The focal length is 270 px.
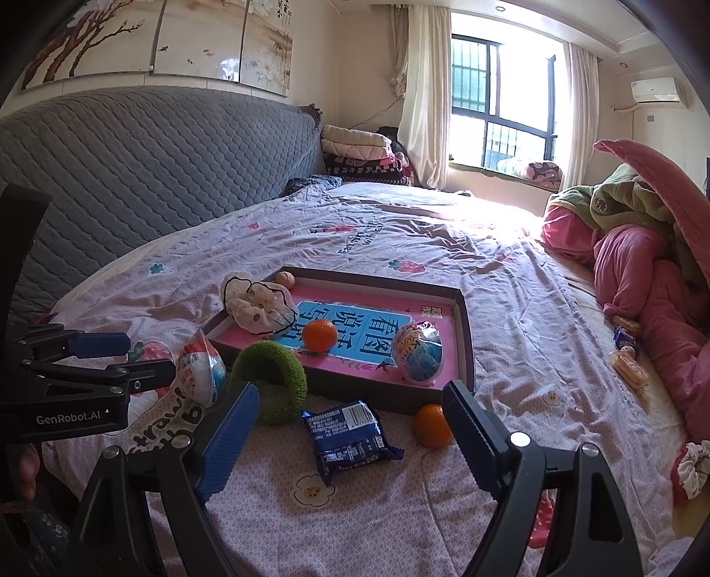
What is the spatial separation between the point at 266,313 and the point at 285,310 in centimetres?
2.4

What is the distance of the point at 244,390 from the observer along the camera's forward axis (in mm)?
103

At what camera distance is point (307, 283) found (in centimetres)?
46.4

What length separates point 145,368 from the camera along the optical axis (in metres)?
0.130

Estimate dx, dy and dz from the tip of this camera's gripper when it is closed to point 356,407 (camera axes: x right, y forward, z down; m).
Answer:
(0.003, 0.084, 0.043)

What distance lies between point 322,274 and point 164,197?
26.72 inches

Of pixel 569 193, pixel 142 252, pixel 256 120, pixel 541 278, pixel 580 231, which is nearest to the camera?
pixel 541 278

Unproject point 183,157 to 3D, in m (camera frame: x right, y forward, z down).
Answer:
(-0.593, 0.706, -0.536)

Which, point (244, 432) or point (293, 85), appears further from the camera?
point (293, 85)

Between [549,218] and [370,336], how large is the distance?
902 mm

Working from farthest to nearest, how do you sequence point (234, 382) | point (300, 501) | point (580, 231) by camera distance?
point (580, 231), point (234, 382), point (300, 501)

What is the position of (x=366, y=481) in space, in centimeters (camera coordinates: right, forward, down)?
(1.1, 18.3, 13.4)

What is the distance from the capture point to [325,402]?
252 millimetres

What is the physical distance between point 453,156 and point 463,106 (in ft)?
2.548

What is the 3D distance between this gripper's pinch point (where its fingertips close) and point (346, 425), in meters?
0.091

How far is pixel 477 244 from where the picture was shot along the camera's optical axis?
683 mm

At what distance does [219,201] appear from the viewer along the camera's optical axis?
927mm

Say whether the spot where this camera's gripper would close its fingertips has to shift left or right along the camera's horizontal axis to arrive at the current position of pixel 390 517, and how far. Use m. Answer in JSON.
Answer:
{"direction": "right", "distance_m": 0.027}

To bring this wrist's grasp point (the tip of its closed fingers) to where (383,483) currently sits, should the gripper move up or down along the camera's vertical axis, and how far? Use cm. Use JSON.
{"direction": "down", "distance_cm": 9.8}

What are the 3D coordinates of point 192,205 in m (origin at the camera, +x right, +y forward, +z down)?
(-0.570, 0.801, -0.376)

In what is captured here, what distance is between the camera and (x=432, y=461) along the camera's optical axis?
195mm

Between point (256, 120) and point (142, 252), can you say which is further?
point (256, 120)

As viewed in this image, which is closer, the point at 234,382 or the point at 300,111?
the point at 234,382

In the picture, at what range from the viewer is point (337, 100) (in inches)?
87.91

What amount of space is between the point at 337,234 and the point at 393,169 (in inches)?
57.11

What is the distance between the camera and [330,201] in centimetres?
101.3

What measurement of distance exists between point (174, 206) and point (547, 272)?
1.110 metres
